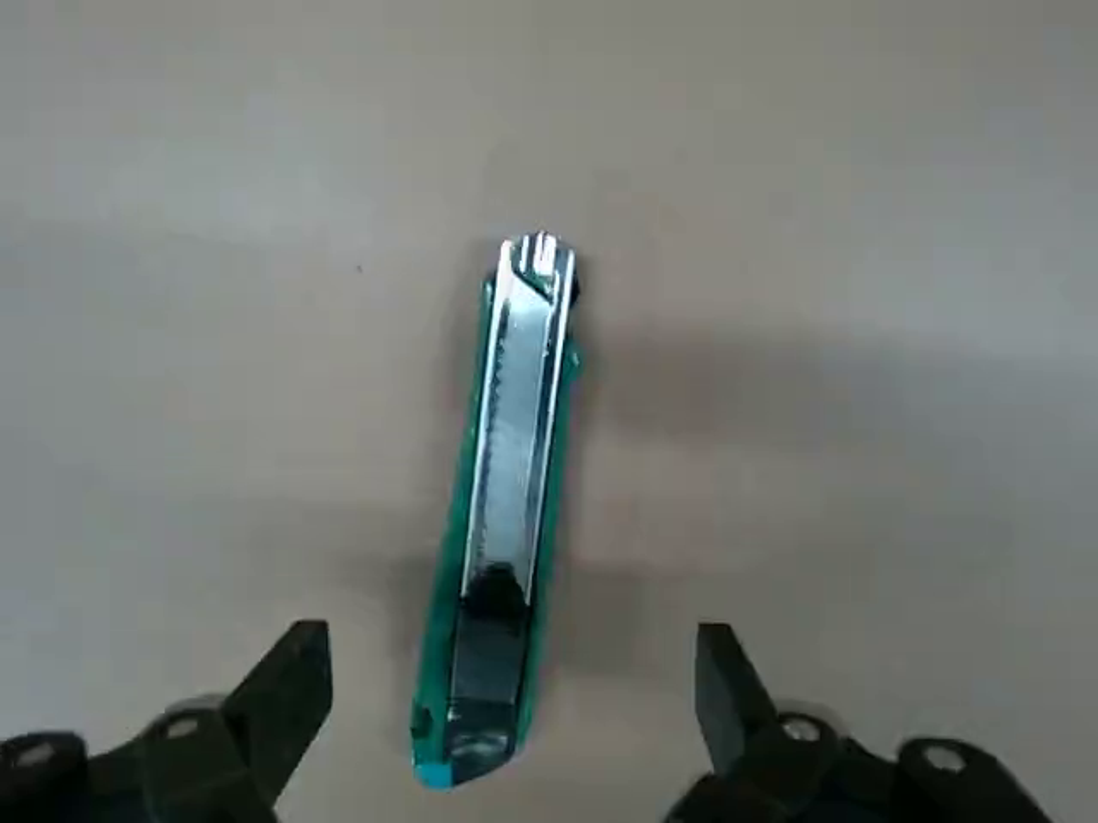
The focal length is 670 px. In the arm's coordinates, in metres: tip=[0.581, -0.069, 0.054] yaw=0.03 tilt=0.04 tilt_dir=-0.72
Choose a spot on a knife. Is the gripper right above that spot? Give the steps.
Knife: pixel (501, 513)
Going straight down, the gripper lands at: (521, 575)
Offset right in the image ≈ -0.006 m
Offset up in the image ≈ 0.018 m
Image right, in the arm's axes = (cos(yaw), sin(yaw)) = (cos(0.03), sin(0.03)) = (1.000, 0.030)
Image up, in the arm's axes = (-sin(yaw), cos(yaw)) = (-0.030, 1.000)
Move = offset right · image right + offset up · image up = -0.006 · (1.000, 0.030) + 0.018 · (-0.030, 1.000) = (-0.007, 0.018) m
Target = tip + move = (0.581, -0.069) + (-0.007, 0.018) = (0.574, -0.051) m
Length of the move = √((-0.007)² + 0.018²) = 0.019 m
Lined up (within 0.02 m)? 0.019 < 0.02, so yes
